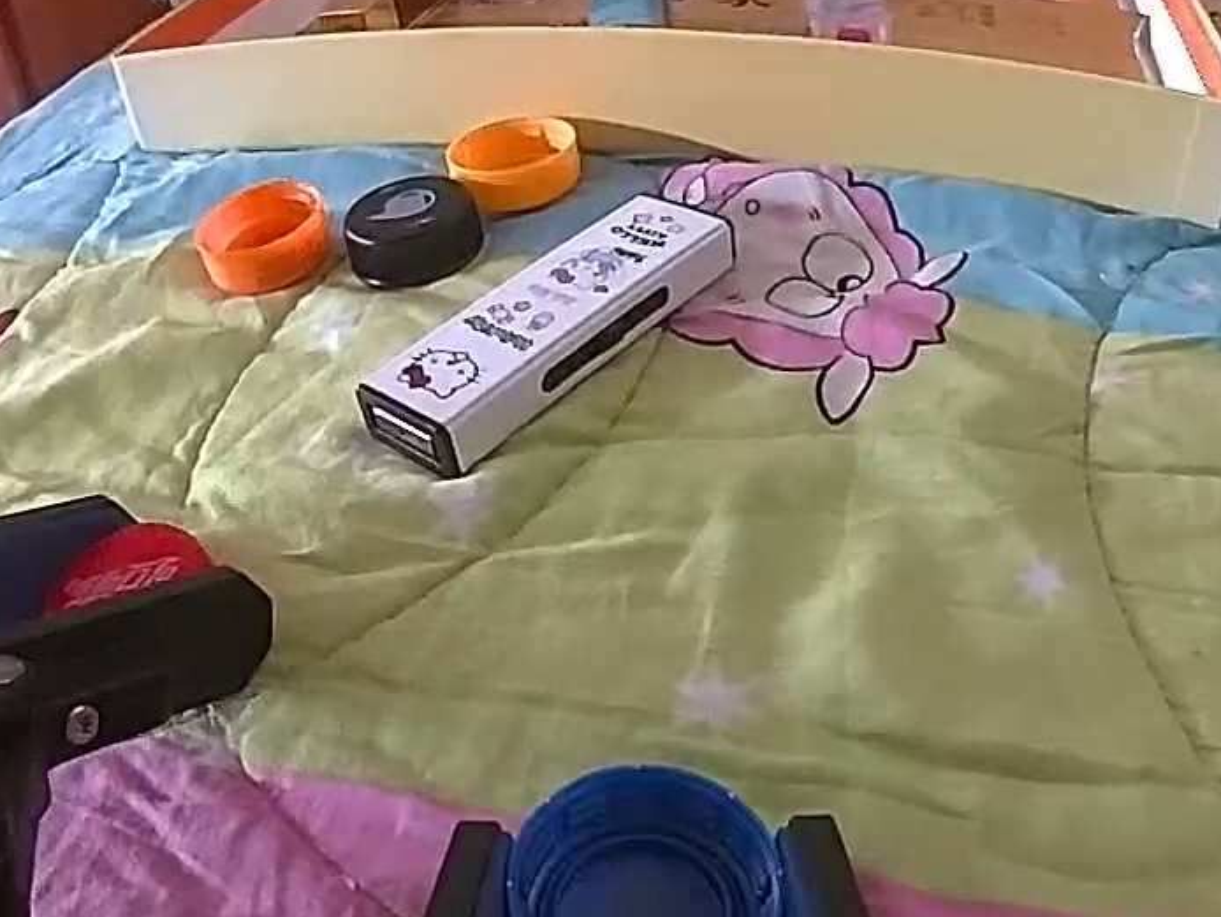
Question: Moving the white carton seen at 519,347 horizontally to reach the shallow orange-rimmed box seen at 217,76: right or left?
Answer: left

Question: The black cap seen at 412,227 stays where it is. Does the shallow orange-rimmed box seen at 217,76 need to be moved left or right to reach it?
Answer: right

Question: Does the blue bottle cap seen at 637,879 have to move farther from or closer to the camera to get to the white carton seen at 519,347?
Answer: farther

Question: If the robot picked up the black cap seen at 412,227 and set it down at the blue bottle cap seen at 637,879, would the object move farther from the camera or closer to the camera?
Answer: closer

Question: Someone wants to drag the black cap seen at 412,227 to the blue bottle cap seen at 637,879. Do they drag it right or left in the picture?
Answer: right

Question: In the wrist camera image, which vertical direction is the blue bottle cap seen at 637,879 from the white carton seen at 519,347? Reply with down or up.
Answer: down

Question: In this photo, would you say the shallow orange-rimmed box seen at 217,76 is down or up from the white carton seen at 519,347?
Answer: up

Question: Judging by depth from the camera, is the blue bottle cap seen at 637,879 farther or closer than the shallow orange-rimmed box seen at 217,76?
Answer: closer

